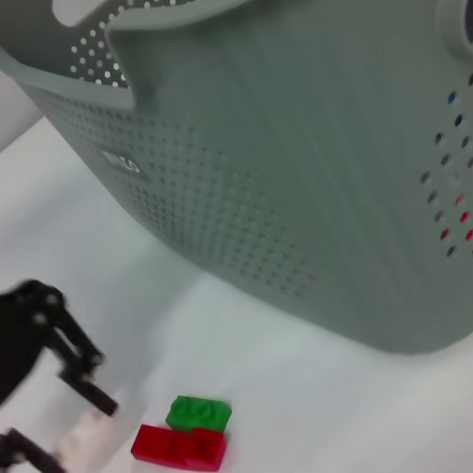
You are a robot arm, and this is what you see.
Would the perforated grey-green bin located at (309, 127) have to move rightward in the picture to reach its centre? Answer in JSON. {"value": "no"}
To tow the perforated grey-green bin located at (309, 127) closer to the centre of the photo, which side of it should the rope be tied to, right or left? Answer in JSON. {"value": "left"}
